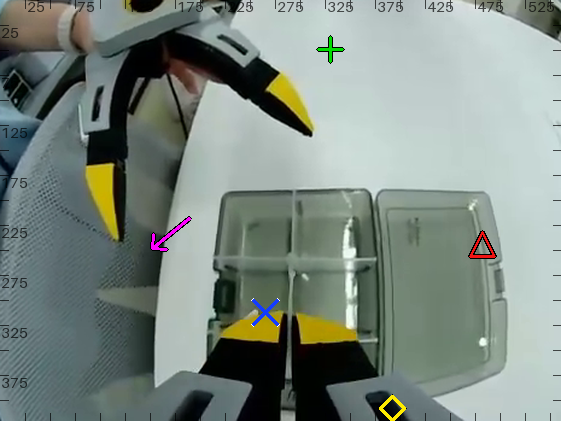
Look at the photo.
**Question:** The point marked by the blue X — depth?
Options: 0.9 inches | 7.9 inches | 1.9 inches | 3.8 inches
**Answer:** 7.9 inches

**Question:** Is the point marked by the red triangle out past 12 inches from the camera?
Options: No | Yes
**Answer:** No

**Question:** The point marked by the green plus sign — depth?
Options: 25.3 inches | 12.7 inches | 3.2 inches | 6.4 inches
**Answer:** 12.7 inches

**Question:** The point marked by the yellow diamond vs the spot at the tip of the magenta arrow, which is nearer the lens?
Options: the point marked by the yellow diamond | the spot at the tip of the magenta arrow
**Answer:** the point marked by the yellow diamond

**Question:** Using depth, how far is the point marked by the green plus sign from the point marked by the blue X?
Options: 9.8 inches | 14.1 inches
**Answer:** 14.1 inches

